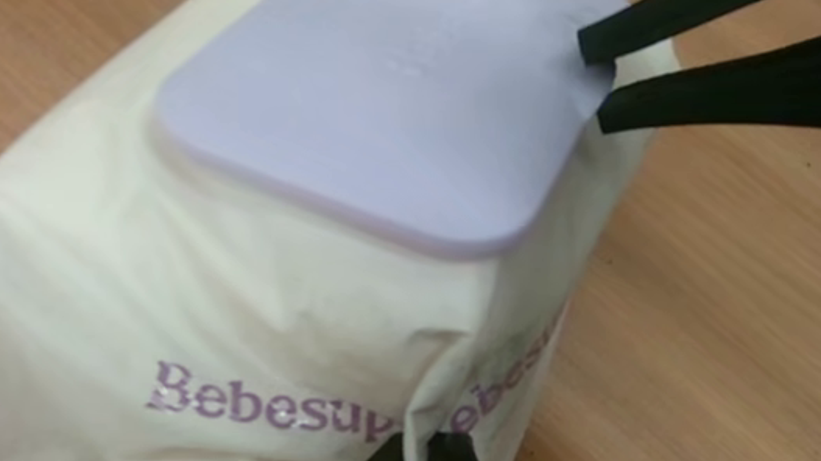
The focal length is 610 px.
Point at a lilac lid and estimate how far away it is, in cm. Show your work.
Location: (377, 77)
Edge pixels: (253, 8), (575, 138)
Span in pixels = sqrt((575 - 253)^2 + (138 - 8)^2) = 347 px
Real span: about 7.3 cm
Distance from the camera = focal length * real span / span in pixels = 610 * 7.3 / 347 = 12.8 cm
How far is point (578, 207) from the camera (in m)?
0.14
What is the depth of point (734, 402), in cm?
21.1
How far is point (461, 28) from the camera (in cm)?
13.4
